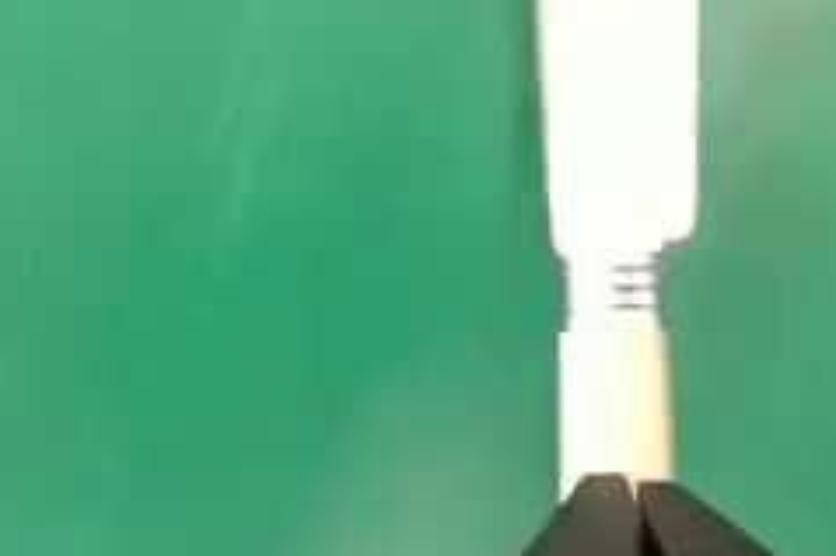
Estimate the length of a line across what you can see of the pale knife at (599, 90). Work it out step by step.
True span ≈ 1.9 cm
Edge pixels: (540, 90), (694, 90)
Span in the image = 694 - 540 = 154 px
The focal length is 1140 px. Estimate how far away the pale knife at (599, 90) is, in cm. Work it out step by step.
Depth = focal length · true span / span in the image = 1140 · 1.9 / 154 = 14.1 cm
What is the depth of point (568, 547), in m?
0.088
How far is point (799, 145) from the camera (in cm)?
14.9
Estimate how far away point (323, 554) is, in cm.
15.7
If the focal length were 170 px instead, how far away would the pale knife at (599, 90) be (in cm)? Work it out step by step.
Depth = focal length · true span / span in the image = 170 · 1.9 / 154 = 2.1 cm
